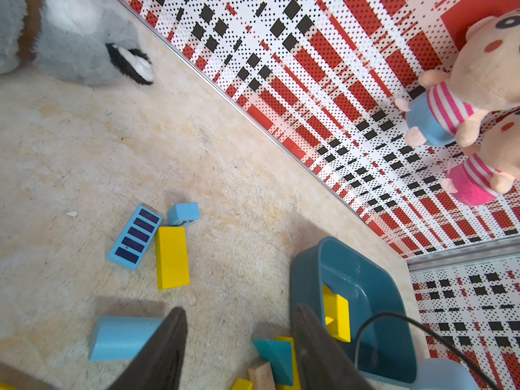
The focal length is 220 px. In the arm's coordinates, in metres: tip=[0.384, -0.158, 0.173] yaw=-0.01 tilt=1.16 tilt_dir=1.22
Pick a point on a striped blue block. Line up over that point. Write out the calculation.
Striped blue block: at (134, 237)
Where the gripper would land: (142, 329)
Error right in the picture ≈ -0.023 m
Error up in the picture ≈ 0.076 m
Picture right, in the arm's axes = (cos(yaw), sin(yaw)) = (cos(-0.01), sin(-0.01)) = (1.000, -0.010)
Picture up, in the arm's axes = (-sin(yaw), cos(yaw)) = (0.010, 1.000)
Move = error right · picture right + error up · picture up = -0.023 · (1.000, -0.010) + 0.076 · (0.010, 1.000) = (-0.022, 0.076) m
Goal = tip + move = (0.384, -0.158) + (-0.022, 0.076) = (0.362, -0.082) m
Length of the move = √((-0.022)² + 0.076²) = 0.079 m
Lined up before moving (within 0.02 m)? 0.079 ≥ 0.02, so no
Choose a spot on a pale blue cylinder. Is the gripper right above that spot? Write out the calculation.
Pale blue cylinder: at (122, 338)
Where the gripper would land: (142, 329)
Error right in the picture ≈ -0.015 m
Error up in the picture ≈ -0.005 m
Picture right, in the arm's axes = (cos(yaw), sin(yaw)) = (cos(-0.01), sin(-0.01)) = (1.000, -0.010)
Picture up, in the arm's axes = (-sin(yaw), cos(yaw)) = (0.010, 1.000)
Move = error right · picture right + error up · picture up = -0.015 · (1.000, -0.010) + (-0.005) · (0.010, 1.000) = (-0.015, -0.005) m
Goal = tip + move = (0.384, -0.158) + (-0.015, -0.005) = (0.369, -0.163) m
Length of the move = √((-0.015)² + (-0.005)²) = 0.016 m
Lined up (within 0.02 m)? 0.016 < 0.02, so yes
